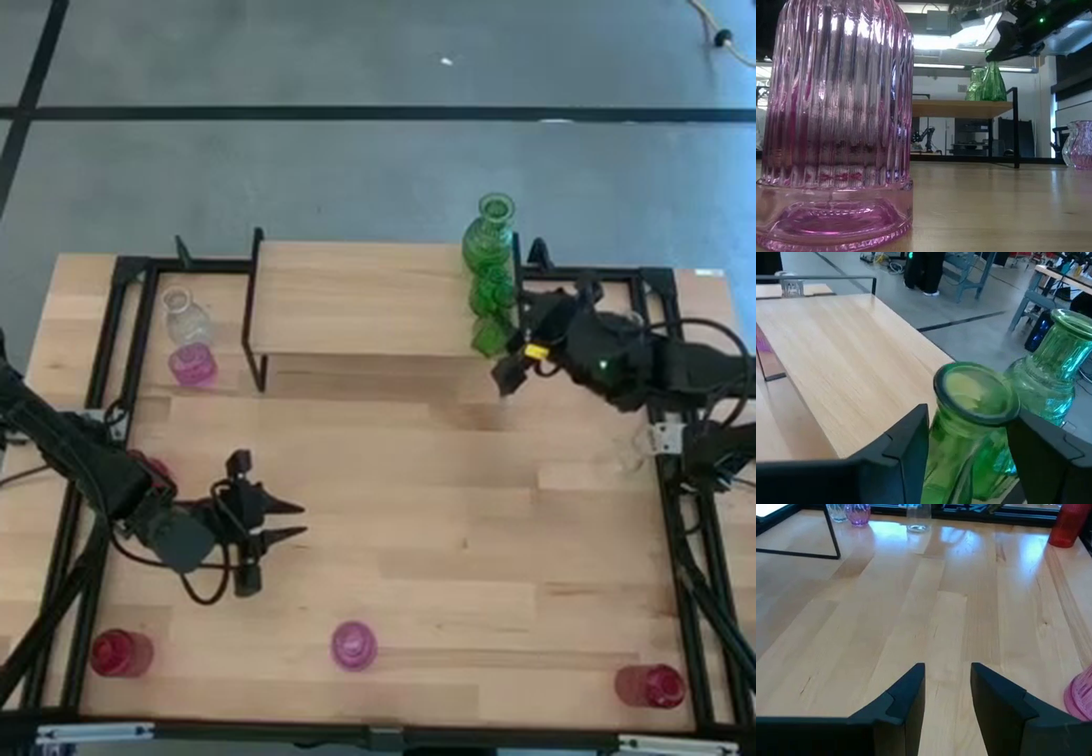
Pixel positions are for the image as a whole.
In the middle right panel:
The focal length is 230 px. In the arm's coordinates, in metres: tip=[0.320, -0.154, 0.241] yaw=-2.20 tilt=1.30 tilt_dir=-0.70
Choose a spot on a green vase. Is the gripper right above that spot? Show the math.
Green vase: at (973, 395)
Spot straight below the gripper: (965, 416)
Error right in the image: about -0.002 m
Error up in the image: about -0.004 m
Image right, in the arm's axes = (cos(yaw), sin(yaw)) = (cos(-2.20), sin(-2.20)) = (-0.589, -0.808)
Image up, in the arm's axes = (-sin(yaw), cos(yaw)) = (0.808, -0.589)
Move = error right * image right + error up * image up = -0.002 * (-0.589, -0.808) + (-0.004) * (0.808, -0.589) = (-0.002, 0.004) m
New position = tip + move = (0.320, -0.154) + (-0.002, 0.004) = (0.318, -0.150) m
Distance to move = sqrt((-0.002)^2 + 0.004^2) = 0.004 m
Lined up (within 0.02 m)? 0.004 < 0.02, so yes
